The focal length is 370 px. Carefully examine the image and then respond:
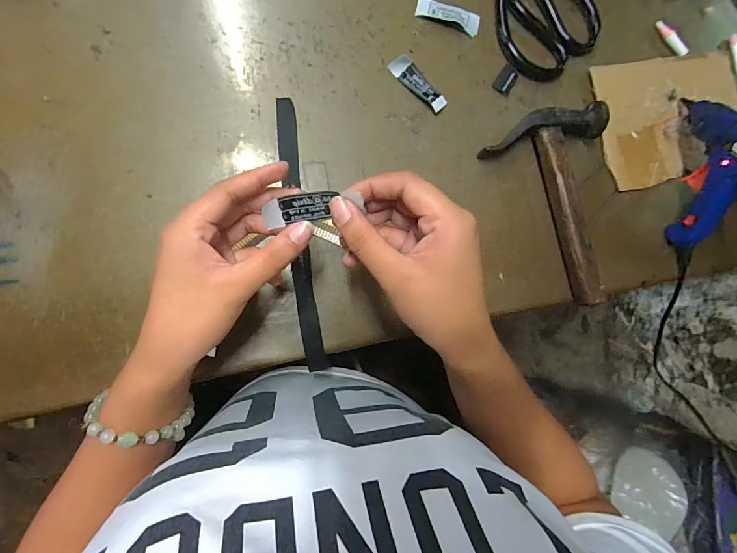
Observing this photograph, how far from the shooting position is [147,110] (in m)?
0.313

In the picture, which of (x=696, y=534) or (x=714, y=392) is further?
(x=696, y=534)

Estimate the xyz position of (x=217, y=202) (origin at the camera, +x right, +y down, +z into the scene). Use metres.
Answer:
(-0.090, -0.044, 0.219)

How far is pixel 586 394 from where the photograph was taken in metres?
0.662

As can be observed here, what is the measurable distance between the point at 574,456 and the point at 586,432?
0.447 meters

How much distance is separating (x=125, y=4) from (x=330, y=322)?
12.75 inches

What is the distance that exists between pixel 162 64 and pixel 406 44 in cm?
22.0

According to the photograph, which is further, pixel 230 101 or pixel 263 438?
pixel 230 101

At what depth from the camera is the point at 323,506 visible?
18.8cm

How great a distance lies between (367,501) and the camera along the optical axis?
0.189 meters

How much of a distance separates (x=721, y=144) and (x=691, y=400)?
1.019 feet

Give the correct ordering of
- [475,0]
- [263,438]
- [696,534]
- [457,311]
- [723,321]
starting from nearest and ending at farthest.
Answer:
[457,311], [263,438], [475,0], [723,321], [696,534]

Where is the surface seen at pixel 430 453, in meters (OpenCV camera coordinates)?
(0.035, 0.100, 0.212)

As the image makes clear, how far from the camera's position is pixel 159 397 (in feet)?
0.712

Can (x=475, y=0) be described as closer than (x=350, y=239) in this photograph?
No

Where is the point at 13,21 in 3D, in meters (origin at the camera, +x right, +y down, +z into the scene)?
(-0.283, -0.204, 0.288)

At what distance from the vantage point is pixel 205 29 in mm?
319

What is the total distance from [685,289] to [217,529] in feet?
1.893

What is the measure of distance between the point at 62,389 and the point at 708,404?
2.190ft

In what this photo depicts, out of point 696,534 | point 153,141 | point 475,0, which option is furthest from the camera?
point 696,534

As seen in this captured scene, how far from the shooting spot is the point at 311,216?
228 mm

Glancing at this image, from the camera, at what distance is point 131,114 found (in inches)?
12.18

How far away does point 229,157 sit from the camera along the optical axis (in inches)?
12.54
